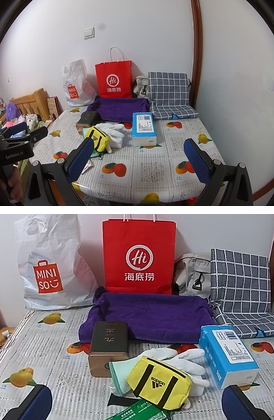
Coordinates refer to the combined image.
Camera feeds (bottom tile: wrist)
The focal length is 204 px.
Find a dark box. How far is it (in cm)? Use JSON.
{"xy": [108, 346], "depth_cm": 40.6}
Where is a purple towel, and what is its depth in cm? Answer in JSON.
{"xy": [147, 315], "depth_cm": 62.0}
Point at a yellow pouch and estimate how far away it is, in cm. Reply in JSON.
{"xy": [159, 387], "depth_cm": 34.1}
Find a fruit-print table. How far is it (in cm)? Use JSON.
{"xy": [61, 363], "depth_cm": 44.4}
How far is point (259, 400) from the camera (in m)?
0.360
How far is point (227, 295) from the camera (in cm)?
61.7
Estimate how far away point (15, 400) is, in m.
0.341
